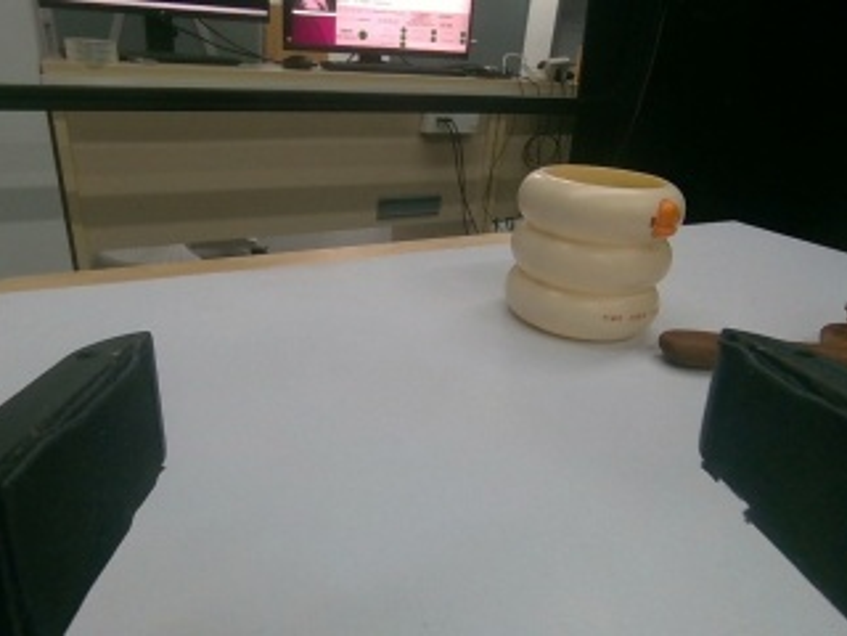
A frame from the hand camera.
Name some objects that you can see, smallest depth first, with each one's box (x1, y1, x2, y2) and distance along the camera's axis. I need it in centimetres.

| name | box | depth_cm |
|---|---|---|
| cream ribbed cup | [506, 164, 686, 339] | 34.8 |
| white power socket | [421, 114, 479, 135] | 162.3 |
| white power socket | [537, 56, 574, 82] | 177.6 |

